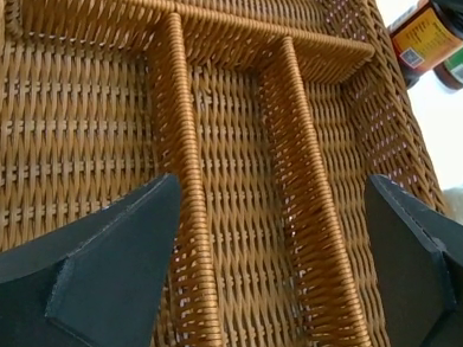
Q1. How far does the camera sit from the wicker tray @ (x=160, y=21)?
[a] 13 centimetres [b] 63 centimetres [c] 136 centimetres [d] 29 centimetres
A1. d

Q2. Please say if the wicker tray @ (x=160, y=21) is on the left or right of the tool.
[a] right [b] left
A2. b

